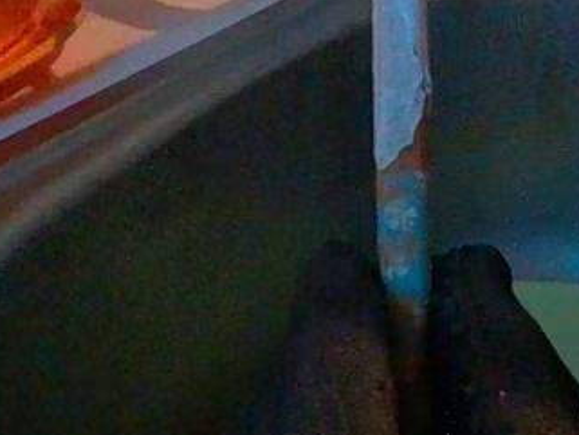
the depth at the stick at pixel (395, 69)?
A. 3.2 cm B. 9.6 cm C. 5.5 cm
-> B
Using depth, how far is the point at (264, 11) from the point at (466, 295)?
A. 4.5 cm B. 26.8 cm C. 8.2 cm D. 14.8 cm
-> B
Depth reading at the point at (264, 11)?
A. 153.1 cm B. 91.6 cm C. 32.8 cm D. 54.8 cm
-> C
Is the point at (217, 55) more remote from the camera than the point at (435, 425)?
A. No B. Yes
-> B
The point at (417, 188): more than 18 cm from the lens or not?
A. No B. Yes
-> A
How far does the camera sit from the point at (567, 147)?
A. 62.6 cm B. 35.6 cm C. 110.3 cm
-> B
